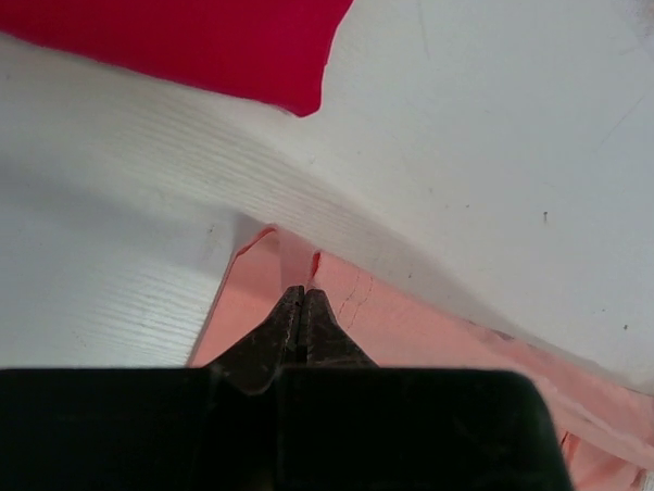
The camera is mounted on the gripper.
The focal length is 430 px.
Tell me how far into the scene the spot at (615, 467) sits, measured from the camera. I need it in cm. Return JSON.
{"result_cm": 47.1}
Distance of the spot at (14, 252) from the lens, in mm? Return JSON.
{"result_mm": 189}
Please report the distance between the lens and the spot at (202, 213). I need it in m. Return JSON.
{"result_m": 0.225}
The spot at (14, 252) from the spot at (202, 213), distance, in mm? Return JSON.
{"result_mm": 86}
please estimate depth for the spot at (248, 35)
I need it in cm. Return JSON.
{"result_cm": 19.1}
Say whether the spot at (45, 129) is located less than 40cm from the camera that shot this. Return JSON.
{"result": true}
